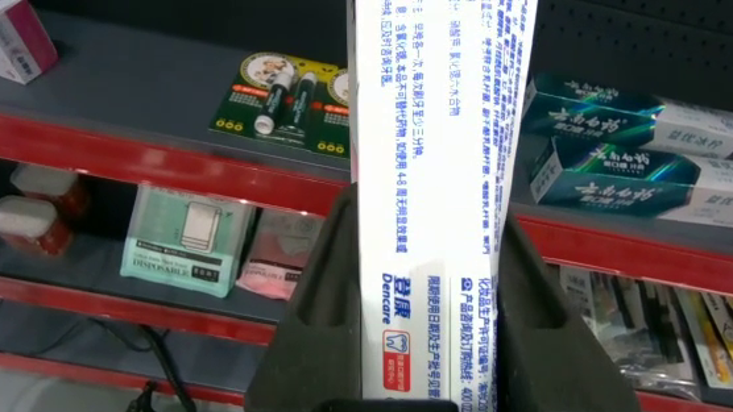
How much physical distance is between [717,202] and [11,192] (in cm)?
101.2

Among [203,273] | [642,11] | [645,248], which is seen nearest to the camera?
[645,248]

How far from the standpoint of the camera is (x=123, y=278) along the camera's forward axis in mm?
715

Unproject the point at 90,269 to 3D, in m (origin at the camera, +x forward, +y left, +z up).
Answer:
(0.722, 0.455, -0.105)

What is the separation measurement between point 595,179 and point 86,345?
43.94 inches

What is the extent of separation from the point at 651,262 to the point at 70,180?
82.8 centimetres

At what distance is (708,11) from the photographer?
1.682 feet

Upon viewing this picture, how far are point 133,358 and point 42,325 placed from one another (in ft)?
0.747

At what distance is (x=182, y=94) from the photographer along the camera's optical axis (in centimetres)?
39.7

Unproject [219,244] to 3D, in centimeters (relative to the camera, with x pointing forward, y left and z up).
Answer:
(69.8, 23.7, -6.2)

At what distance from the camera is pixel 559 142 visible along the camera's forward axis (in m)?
0.354

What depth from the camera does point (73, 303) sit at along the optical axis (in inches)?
28.31

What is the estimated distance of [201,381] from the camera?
100.4cm

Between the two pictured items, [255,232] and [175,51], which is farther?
[255,232]

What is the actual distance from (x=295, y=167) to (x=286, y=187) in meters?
0.018

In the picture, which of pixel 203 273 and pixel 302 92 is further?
pixel 203 273

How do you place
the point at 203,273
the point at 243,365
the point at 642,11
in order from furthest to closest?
the point at 243,365 > the point at 203,273 > the point at 642,11

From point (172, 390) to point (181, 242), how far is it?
503 millimetres

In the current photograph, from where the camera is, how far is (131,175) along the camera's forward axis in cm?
37.4

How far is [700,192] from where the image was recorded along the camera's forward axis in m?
0.357

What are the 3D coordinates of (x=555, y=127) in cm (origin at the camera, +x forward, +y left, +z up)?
(41.7, -18.1, 7.6)

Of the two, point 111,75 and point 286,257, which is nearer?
point 111,75

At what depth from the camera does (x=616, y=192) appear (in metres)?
0.358
